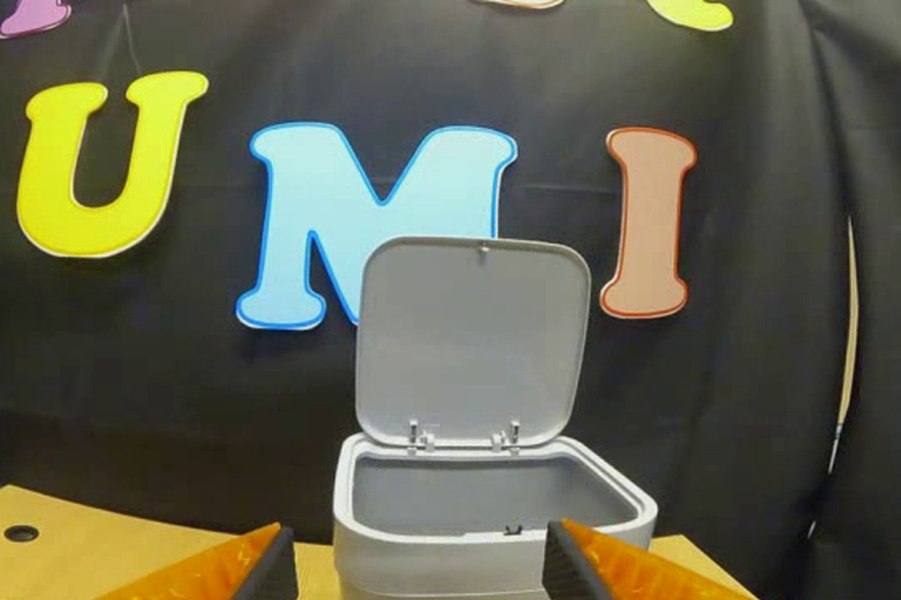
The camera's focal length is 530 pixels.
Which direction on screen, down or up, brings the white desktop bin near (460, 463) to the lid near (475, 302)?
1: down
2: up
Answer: 2
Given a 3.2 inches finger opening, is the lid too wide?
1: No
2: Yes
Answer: 2
